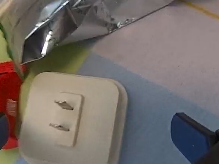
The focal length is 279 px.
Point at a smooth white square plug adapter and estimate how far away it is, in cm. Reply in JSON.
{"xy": [74, 122], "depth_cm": 15.2}
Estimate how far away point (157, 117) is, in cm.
17.8
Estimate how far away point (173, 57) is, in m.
0.19
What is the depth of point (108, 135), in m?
0.15
